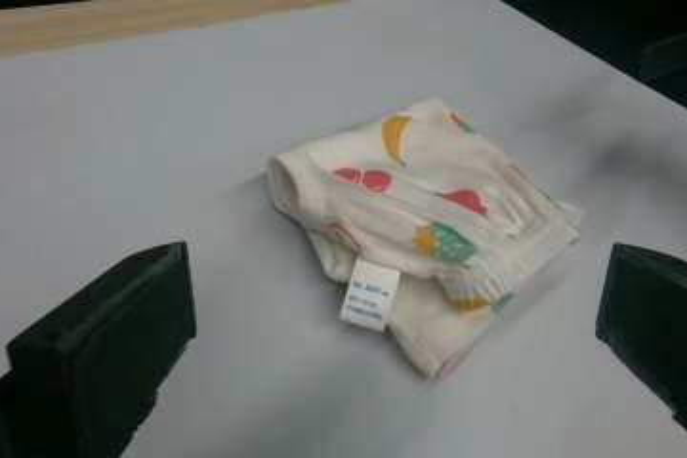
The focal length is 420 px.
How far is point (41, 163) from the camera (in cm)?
20.6
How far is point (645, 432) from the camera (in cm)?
18.8
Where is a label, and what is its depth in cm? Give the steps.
Position in the image: (369, 294)
Endpoints: (361, 324), (378, 266)
Size in pixels = sqrt((378 - 361)^2 + (324 - 266)^2) = 60 px
Physical size ≈ 2.6 cm
Depth = focal length * physical size / size in pixels = 420 * 2.6 / 60 = 18.2 cm
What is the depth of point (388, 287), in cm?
18.3
